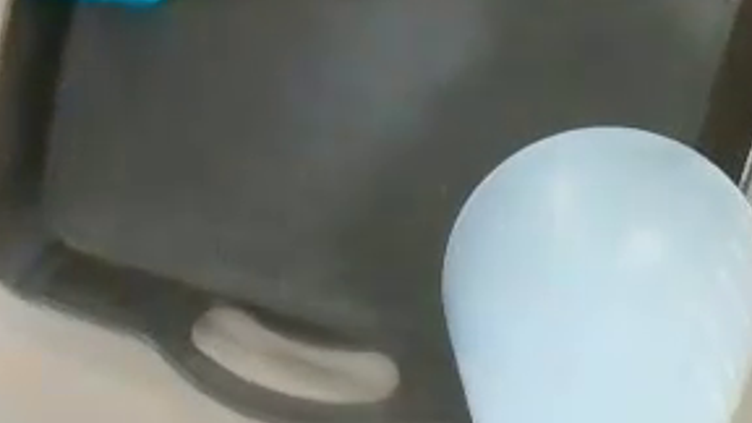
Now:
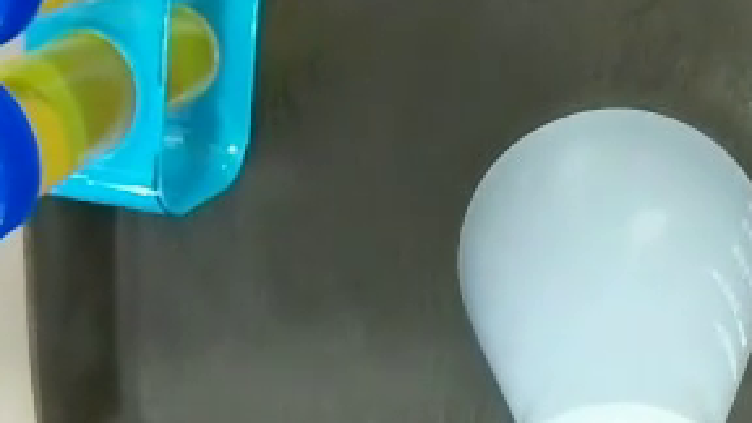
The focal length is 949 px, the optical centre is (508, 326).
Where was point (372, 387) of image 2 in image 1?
[240, 181]
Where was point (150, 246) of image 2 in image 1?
[92, 59]
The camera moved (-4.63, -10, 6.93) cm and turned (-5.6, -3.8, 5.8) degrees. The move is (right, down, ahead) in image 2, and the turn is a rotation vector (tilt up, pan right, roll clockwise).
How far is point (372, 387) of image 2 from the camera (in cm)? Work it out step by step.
In image 1: (240, 181)
Lens distortion: too large to triangulate
Estimated depth: about 28.7 cm
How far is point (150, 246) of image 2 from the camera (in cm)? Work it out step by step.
In image 1: (92, 59)
Lens distortion: too large to triangulate
Estimated depth: about 27.6 cm
